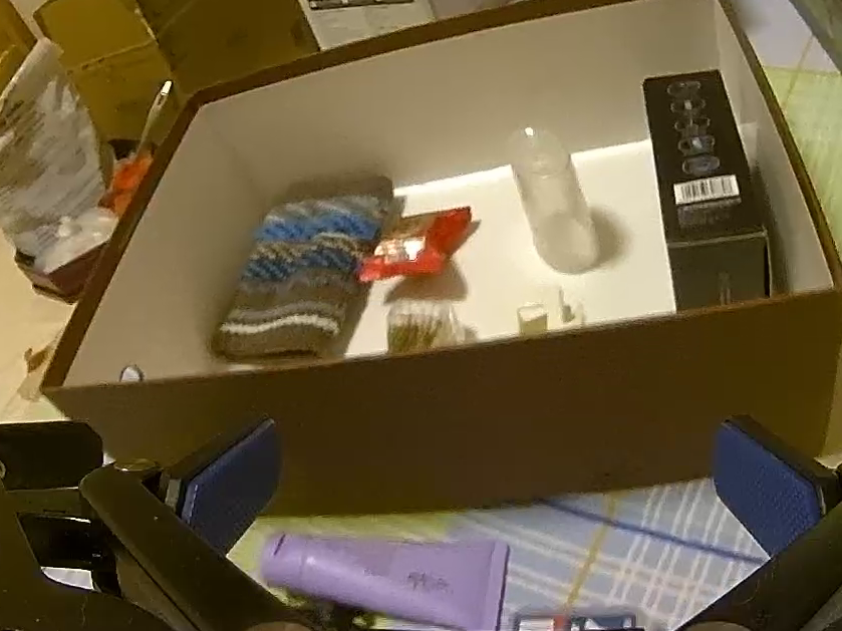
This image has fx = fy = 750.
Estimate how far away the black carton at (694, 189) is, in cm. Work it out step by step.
True span ≈ 4.3 cm
Edge pixels: (660, 195), (753, 180)
Apparent span = √((753 − 660)² + (195 − 180)²) = 94 px
Distance from the camera = focal length × true span / apparent span = 750 × 4.3 / 94 = 34.3 cm
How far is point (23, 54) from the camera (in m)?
1.28
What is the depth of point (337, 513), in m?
0.35
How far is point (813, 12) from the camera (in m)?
0.50
